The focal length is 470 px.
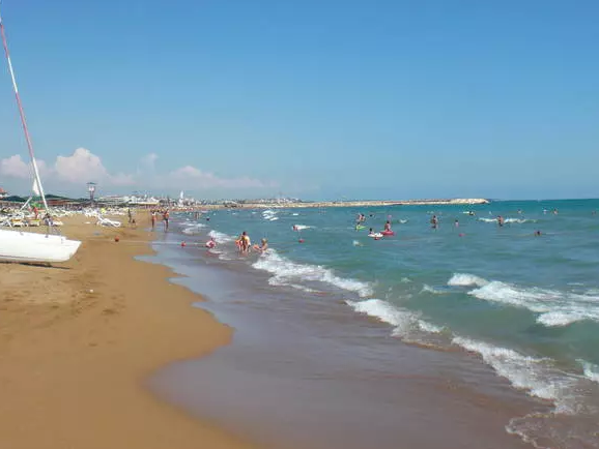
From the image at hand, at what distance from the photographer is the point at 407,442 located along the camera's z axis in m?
5.58

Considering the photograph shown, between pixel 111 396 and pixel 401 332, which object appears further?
pixel 401 332

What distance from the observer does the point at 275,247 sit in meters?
32.9

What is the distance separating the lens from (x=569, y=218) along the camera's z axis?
216ft

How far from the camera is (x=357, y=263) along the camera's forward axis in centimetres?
2263

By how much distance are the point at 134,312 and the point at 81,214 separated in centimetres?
6945

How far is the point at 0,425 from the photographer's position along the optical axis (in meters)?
5.35

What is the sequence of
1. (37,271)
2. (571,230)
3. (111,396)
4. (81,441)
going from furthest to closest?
(571,230), (37,271), (111,396), (81,441)

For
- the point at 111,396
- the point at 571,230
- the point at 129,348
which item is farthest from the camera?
the point at 571,230

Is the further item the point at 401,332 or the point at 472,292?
the point at 472,292

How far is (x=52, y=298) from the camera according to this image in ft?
36.8

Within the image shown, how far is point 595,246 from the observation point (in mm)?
29042

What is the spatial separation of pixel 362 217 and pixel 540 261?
4507 cm

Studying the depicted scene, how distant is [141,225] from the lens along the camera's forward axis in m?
61.0

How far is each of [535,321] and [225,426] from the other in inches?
332

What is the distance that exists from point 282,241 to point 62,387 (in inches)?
1237

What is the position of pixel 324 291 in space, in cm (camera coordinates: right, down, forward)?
(86, 226, 1608)

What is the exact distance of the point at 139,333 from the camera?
9.70m

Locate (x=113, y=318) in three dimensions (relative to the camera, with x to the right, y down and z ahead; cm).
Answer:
(-408, 206, 1055)

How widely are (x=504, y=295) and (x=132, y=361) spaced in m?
11.0

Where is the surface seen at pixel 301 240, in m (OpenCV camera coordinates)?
(0.13, 1.25, 36.79)

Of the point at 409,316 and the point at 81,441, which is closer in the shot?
the point at 81,441

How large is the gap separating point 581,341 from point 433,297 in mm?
5106
